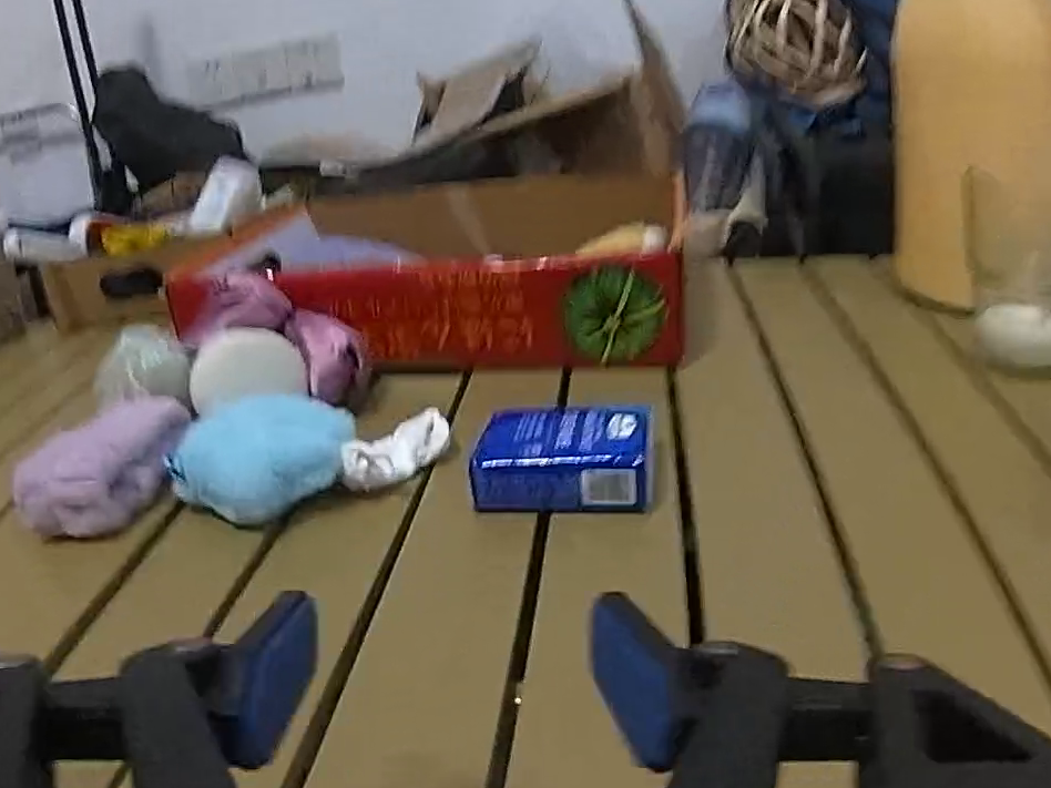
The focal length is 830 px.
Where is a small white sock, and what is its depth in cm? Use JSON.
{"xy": [397, 450], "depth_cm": 38.5}
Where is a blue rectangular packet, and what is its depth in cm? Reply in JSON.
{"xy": [560, 459], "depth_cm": 33.0}
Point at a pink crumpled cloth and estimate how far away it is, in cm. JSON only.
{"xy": [330, 350], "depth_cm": 44.1}
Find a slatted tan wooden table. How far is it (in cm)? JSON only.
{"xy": [730, 503], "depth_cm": 32.8}
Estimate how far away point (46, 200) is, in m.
1.346
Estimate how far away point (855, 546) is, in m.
0.287
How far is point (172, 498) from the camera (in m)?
0.393
